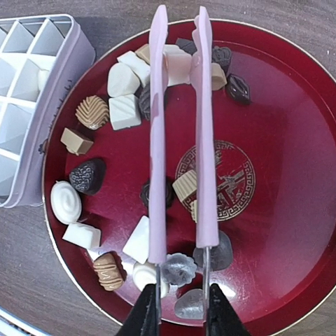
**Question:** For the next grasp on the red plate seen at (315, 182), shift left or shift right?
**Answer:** From the hand's current position, the red plate seen at (315, 182) is to the right.

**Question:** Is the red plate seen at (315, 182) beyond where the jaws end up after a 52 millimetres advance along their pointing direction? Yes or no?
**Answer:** yes

